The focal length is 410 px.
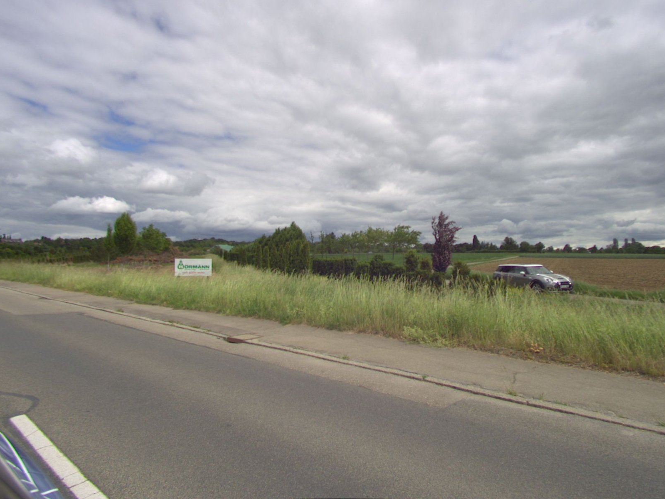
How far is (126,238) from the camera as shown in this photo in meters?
35.9

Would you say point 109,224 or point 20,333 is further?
point 109,224

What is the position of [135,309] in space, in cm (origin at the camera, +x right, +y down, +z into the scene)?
(-588, 174, 1263)

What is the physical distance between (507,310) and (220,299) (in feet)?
26.0

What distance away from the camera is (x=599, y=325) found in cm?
619

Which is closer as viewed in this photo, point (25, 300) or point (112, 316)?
point (112, 316)

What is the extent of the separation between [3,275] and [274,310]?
103 feet

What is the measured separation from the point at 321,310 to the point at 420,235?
1973cm

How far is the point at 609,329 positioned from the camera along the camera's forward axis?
231 inches

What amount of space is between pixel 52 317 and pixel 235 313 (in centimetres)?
508

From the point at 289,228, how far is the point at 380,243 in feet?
102

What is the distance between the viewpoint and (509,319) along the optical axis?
719cm

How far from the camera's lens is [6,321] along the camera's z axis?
10.3 metres

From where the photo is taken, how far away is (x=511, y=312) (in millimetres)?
7559

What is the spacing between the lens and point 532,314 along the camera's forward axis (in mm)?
7336

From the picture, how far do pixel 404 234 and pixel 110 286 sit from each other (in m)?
17.5

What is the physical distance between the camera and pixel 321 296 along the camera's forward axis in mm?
11896

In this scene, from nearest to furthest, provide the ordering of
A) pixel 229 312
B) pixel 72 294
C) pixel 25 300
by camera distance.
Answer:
pixel 229 312
pixel 25 300
pixel 72 294

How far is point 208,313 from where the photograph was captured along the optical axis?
11.5 metres

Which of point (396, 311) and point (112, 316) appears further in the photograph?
point (112, 316)

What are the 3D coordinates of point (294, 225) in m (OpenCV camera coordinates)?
(-5.42, -3.44, 60.48)

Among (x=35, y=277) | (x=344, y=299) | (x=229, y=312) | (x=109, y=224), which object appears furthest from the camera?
(x=109, y=224)

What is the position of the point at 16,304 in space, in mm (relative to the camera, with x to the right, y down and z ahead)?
(-10878, 1835, 14667)
